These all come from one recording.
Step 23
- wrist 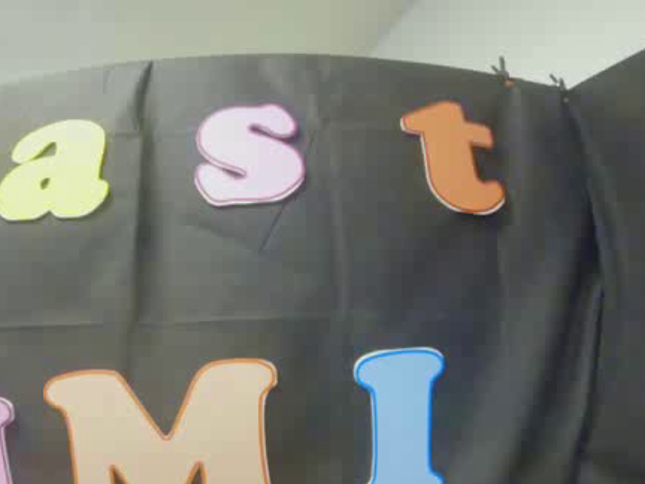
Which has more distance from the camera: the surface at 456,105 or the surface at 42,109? The surface at 456,105
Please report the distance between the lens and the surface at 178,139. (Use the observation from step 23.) 877 mm
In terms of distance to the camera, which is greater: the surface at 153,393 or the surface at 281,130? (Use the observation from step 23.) The surface at 281,130
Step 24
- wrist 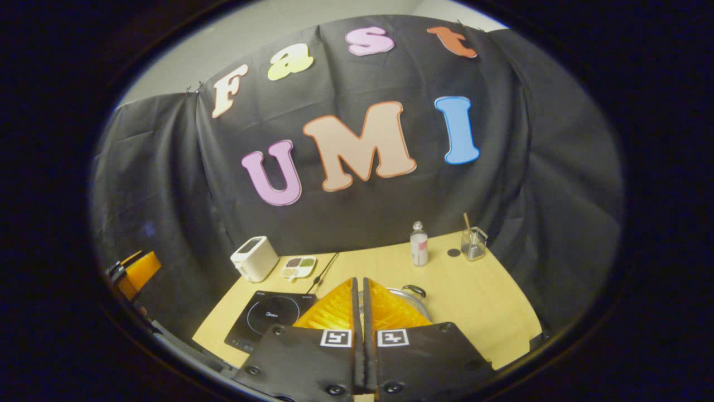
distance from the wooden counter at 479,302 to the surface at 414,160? 597 mm
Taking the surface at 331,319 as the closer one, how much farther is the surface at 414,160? 547 mm
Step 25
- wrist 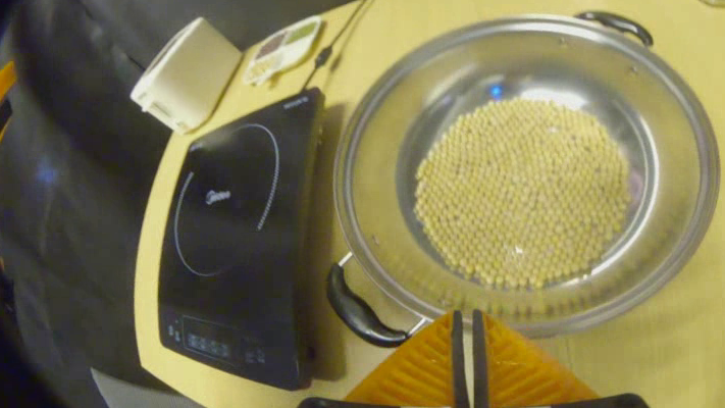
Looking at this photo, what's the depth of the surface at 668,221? 146 mm
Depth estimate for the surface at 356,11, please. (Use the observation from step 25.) 507 mm
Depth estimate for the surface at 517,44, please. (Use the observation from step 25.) 236 mm
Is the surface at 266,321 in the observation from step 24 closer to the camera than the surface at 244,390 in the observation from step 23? Yes
